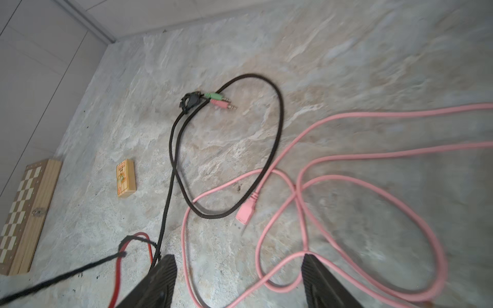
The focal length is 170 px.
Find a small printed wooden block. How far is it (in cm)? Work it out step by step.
Pixel: (125, 172)
Endpoints: (124, 160), (127, 196)
Apparent size = sqrt((127 - 124)^2 + (196 - 160)^2) = 36 px
True size: about 6.2 cm
Distance from the camera = focal length * true size / apparent size = 170 * 6.2 / 36 = 29.3 cm
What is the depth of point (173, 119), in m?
0.31
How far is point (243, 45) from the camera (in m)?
0.28
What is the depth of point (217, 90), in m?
0.27
